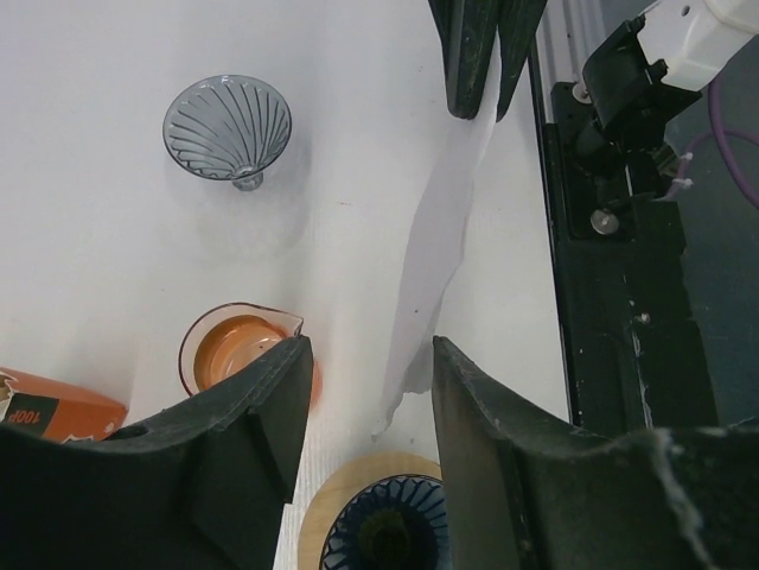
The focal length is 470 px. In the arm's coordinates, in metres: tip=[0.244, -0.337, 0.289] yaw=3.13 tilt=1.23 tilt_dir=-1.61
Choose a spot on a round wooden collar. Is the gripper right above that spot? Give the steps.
Round wooden collar: pixel (362, 472)
Spot straight below the gripper: (363, 412)
Error right in the image ~ 0.000 m
Error up in the image ~ -0.046 m
Image right, in the arm's axes = (cos(yaw), sin(yaw)) = (cos(3.13), sin(3.13)) = (-1.000, 0.012)
Image up, in the arm's axes = (-sin(yaw), cos(yaw)) = (-0.012, -1.000)
Move = error right * image right + error up * image up = 0.000 * (-1.000, 0.012) + (-0.046) * (-0.012, -1.000) = (0.001, 0.046) m
New position = tip + move = (0.244, -0.337) + (0.001, 0.046) = (0.245, -0.291) m
Length of the move = sqrt(0.001**2 + 0.046**2) = 0.046 m
Lined up (within 0.02 m)? 0.046 >= 0.02, so no
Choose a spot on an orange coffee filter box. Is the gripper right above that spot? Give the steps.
Orange coffee filter box: pixel (62, 412)
Spot straight below the gripper: (363, 412)
Error right in the image ~ -0.209 m
Error up in the image ~ -0.011 m
Image right, in the arm's axes = (cos(yaw), sin(yaw)) = (cos(3.13), sin(3.13)) = (-1.000, 0.012)
Image up, in the arm's axes = (-sin(yaw), cos(yaw)) = (-0.012, -1.000)
Move = error right * image right + error up * image up = -0.209 * (-1.000, 0.012) + (-0.011) * (-0.012, -1.000) = (0.209, 0.008) m
New position = tip + move = (0.244, -0.337) + (0.209, 0.008) = (0.453, -0.329) m
Length of the move = sqrt(0.209**2 + 0.008**2) = 0.209 m
Lined up (within 0.02 m)? 0.209 >= 0.02, so no
